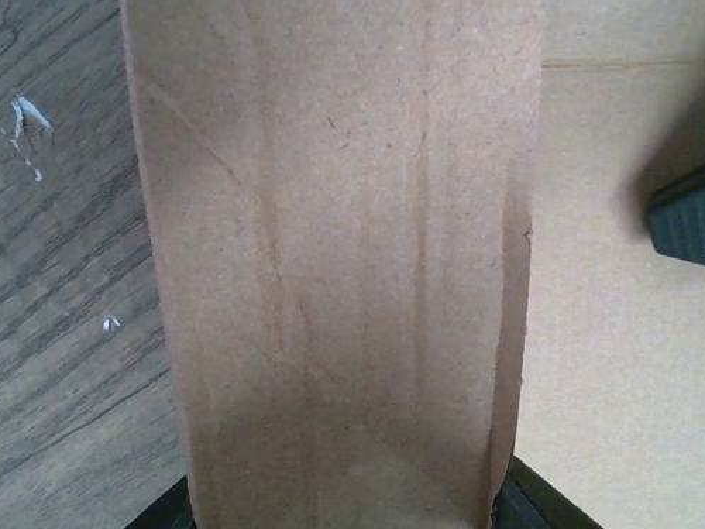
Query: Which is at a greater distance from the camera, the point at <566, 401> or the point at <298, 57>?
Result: the point at <566, 401>
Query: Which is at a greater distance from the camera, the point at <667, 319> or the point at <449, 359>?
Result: the point at <667, 319>
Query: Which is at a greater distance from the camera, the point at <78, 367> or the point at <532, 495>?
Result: the point at <78, 367>
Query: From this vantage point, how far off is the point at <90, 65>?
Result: about 15.5 centimetres
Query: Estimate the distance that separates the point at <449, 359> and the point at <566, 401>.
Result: about 11.6 centimetres
